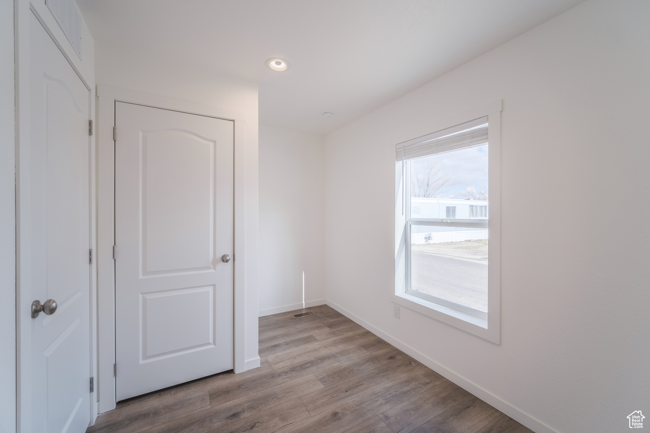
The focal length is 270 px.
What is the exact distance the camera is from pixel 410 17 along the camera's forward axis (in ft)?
5.32

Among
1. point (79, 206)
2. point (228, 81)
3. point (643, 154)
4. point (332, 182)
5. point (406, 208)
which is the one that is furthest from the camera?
point (332, 182)

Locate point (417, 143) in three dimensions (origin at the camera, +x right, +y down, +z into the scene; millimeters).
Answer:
(871, -690, 2500)

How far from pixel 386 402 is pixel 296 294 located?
208 cm

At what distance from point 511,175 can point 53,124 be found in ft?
8.43

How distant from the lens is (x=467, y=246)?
7.00 ft

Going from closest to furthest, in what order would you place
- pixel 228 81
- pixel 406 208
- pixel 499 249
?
pixel 499 249, pixel 228 81, pixel 406 208

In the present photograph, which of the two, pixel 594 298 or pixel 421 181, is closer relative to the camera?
pixel 594 298

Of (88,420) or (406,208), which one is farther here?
(406,208)

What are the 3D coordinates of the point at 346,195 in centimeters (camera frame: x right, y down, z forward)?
(29, -28, 354)

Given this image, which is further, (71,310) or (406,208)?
(406,208)

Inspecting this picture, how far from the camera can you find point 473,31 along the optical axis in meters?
1.72

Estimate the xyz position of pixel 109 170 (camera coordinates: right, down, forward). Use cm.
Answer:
(-148, -32, 182)

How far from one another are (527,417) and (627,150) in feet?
5.44

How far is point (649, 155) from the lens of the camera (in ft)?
4.18

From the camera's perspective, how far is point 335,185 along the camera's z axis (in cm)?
377

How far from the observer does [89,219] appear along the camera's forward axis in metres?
1.68

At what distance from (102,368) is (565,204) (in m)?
3.11

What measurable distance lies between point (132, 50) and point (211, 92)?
563mm

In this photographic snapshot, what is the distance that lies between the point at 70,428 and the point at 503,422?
253cm

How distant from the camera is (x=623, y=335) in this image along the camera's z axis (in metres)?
1.33

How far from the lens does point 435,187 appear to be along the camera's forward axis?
244 centimetres

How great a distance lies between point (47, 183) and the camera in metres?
1.18
